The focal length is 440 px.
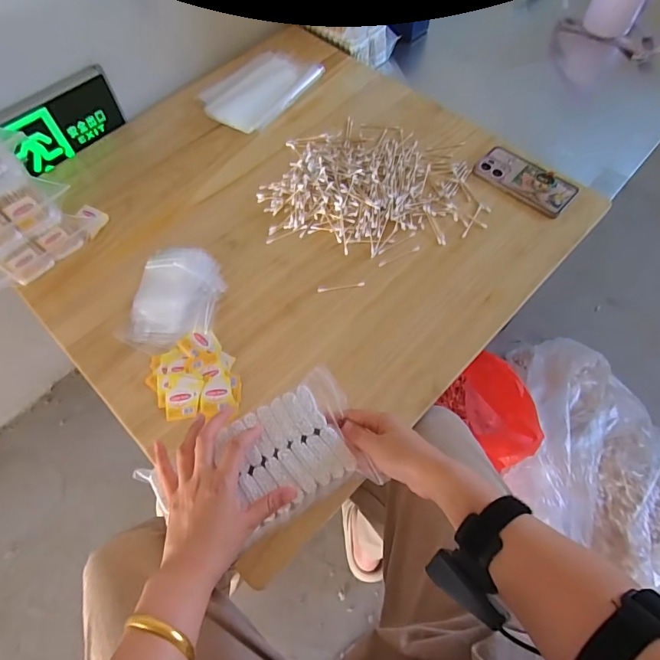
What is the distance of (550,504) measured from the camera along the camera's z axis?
0.694 metres

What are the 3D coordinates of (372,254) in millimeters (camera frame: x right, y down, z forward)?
(66, -117, 681)

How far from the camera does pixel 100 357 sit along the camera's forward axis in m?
0.623

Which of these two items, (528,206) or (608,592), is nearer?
(608,592)

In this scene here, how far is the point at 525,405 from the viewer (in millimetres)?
752

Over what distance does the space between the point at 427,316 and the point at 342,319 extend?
0.402 ft

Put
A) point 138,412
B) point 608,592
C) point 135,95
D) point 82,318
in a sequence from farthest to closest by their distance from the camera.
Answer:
1. point 135,95
2. point 82,318
3. point 138,412
4. point 608,592

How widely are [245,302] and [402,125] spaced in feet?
1.472

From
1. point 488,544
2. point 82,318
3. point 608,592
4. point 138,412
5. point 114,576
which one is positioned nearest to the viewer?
point 608,592

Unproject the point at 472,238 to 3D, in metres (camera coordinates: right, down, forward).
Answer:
(0.225, -0.144, 0.691)

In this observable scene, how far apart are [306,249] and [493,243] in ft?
0.961

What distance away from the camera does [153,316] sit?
63.8cm

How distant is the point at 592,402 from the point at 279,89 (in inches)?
36.99

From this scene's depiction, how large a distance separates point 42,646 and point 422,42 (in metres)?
1.571

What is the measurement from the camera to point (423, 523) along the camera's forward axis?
499 mm

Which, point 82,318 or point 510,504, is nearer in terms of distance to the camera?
point 510,504

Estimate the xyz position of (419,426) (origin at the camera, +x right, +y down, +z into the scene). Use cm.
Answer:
(11.6, 12.6, 56.9)

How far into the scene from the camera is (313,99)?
0.835m

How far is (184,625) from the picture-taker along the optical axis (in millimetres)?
353

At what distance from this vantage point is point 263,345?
0.627m

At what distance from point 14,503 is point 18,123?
0.826 m

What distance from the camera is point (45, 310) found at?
2.171 feet

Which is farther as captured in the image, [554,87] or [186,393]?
[554,87]
